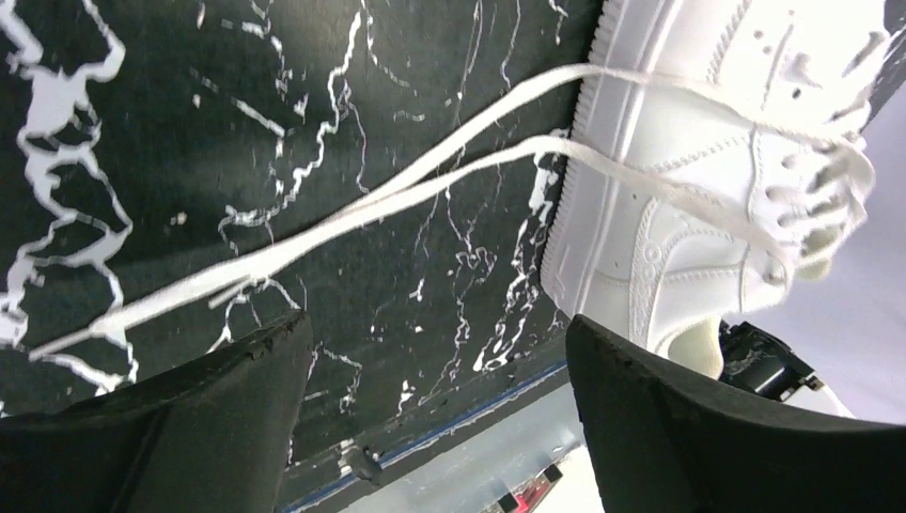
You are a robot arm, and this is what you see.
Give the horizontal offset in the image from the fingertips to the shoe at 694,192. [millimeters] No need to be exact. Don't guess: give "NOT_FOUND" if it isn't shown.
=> right by 109
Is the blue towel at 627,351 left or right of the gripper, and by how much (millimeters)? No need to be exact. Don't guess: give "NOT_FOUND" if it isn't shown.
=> NOT_FOUND
